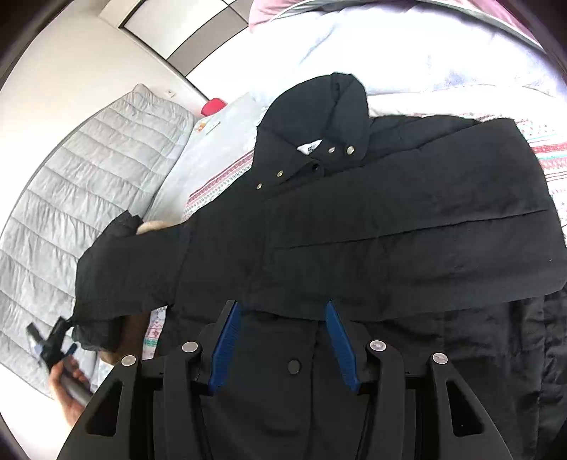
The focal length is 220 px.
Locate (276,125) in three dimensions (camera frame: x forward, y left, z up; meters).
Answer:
(0.356, 0.015, 0.224)

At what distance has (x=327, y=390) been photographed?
0.537 ft

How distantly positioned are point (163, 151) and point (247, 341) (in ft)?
3.660

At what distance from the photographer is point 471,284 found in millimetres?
124

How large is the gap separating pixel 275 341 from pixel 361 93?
0.342 metres

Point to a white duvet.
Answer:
(425, 53)

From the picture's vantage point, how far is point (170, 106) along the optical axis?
105.0 centimetres

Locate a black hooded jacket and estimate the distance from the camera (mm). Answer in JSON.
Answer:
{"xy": [390, 219], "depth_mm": 194}

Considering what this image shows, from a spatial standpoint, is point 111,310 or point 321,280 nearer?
point 321,280

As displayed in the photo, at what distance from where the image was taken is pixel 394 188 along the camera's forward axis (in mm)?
203

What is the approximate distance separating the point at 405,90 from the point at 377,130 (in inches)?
3.68

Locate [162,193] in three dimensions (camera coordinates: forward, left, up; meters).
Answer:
(0.855, 0.554, 0.241)

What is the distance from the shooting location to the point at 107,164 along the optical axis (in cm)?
69.6

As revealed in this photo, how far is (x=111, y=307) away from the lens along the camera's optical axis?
1.076 ft

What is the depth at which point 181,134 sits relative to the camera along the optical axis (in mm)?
1067

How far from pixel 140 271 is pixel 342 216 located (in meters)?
0.392

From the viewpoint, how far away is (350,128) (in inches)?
10.36

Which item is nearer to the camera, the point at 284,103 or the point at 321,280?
the point at 321,280

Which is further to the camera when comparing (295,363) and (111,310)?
(111,310)
